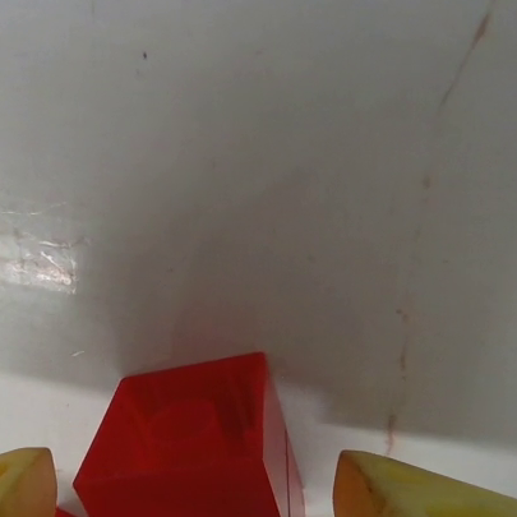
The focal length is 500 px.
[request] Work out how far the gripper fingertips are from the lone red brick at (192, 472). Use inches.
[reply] 0.6in
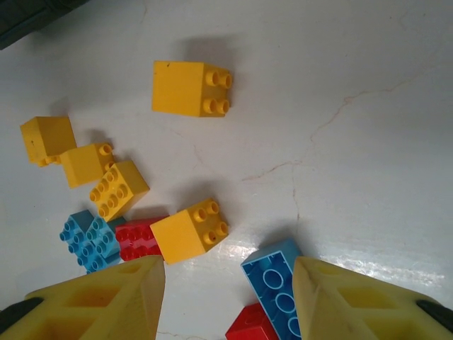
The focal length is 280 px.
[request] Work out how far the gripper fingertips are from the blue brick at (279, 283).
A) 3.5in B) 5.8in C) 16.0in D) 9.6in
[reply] A) 3.5in
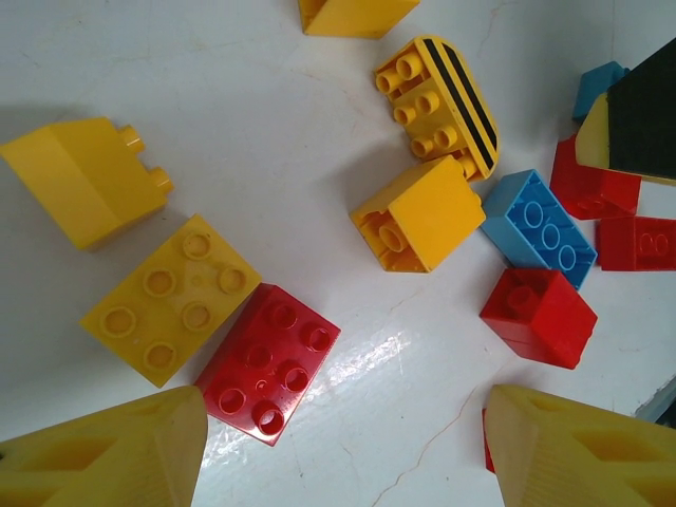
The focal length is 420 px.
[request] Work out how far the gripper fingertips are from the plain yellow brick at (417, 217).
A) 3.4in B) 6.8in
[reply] A) 3.4in
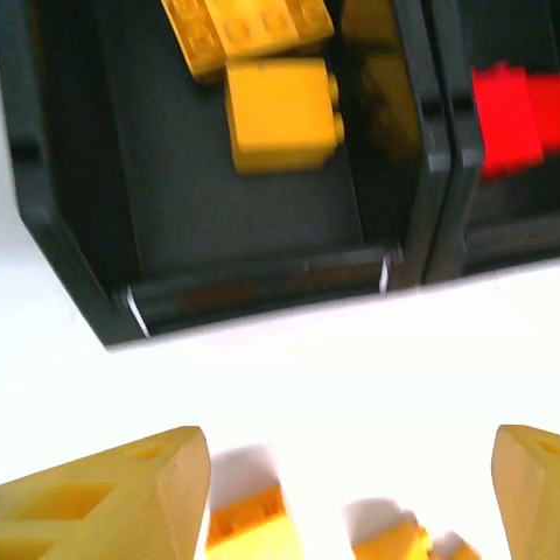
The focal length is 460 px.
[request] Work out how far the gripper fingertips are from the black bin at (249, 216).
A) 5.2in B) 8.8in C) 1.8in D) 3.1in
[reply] A) 5.2in
